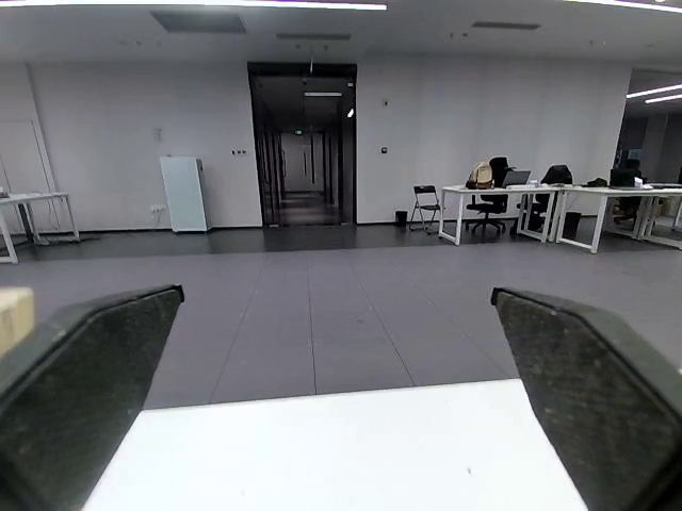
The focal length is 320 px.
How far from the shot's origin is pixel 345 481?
30.3 centimetres

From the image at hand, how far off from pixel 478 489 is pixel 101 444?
33.0 centimetres

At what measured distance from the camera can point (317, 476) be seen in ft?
1.014

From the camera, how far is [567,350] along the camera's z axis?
0.068 m

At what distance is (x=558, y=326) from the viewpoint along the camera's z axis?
7.0cm

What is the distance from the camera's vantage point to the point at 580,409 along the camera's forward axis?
6.5 centimetres

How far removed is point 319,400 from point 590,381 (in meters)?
0.380

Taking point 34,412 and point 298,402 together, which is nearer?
point 34,412

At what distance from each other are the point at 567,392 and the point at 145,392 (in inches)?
3.91

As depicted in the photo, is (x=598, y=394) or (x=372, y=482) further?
(x=372, y=482)

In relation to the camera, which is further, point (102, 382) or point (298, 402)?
point (298, 402)

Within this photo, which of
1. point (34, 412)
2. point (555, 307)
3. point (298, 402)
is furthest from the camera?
point (298, 402)

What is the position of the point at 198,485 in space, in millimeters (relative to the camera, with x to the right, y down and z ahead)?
(-130, 197, 301)

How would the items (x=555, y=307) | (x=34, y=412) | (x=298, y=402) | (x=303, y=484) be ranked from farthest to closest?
1. (x=298, y=402)
2. (x=303, y=484)
3. (x=555, y=307)
4. (x=34, y=412)

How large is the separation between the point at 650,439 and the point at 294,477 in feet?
1.055

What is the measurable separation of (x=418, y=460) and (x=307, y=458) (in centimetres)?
11.1

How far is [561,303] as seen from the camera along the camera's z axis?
0.237 feet

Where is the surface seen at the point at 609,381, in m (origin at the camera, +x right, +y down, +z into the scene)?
(0.048, 0.019, 0.058)

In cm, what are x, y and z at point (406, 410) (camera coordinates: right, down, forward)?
(8.2, 16.5, 39.2)

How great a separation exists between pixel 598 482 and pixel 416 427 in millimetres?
336

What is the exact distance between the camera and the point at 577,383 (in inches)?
2.58

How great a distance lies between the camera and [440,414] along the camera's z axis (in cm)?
38.4

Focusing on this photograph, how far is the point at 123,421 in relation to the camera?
74mm
